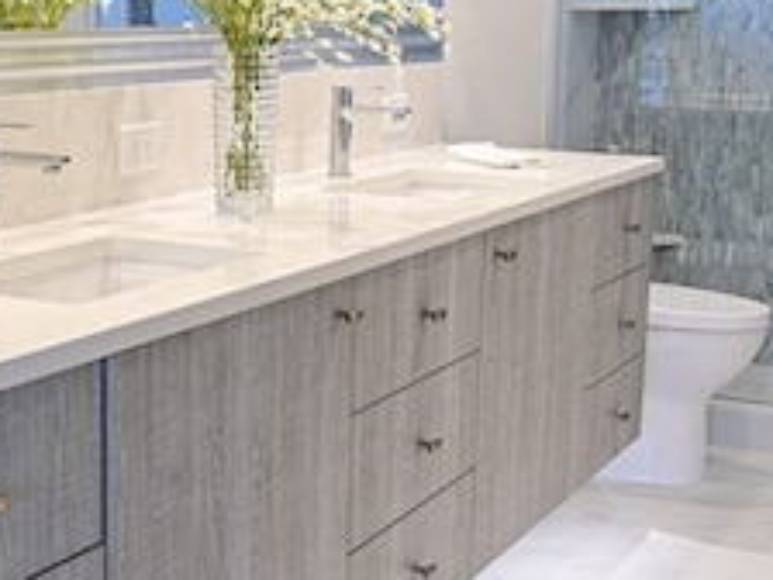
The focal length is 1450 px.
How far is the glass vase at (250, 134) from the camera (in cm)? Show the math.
Edge pixels: (249, 59), (247, 221)
Physical size ≈ 27.8 cm
Apparent size = √((249 − 247)² + (221 − 59)²) = 162 px
Distance from the camera = focal length × physical size / apparent size = 1450 × 27.8 / 162 = 248.8 cm
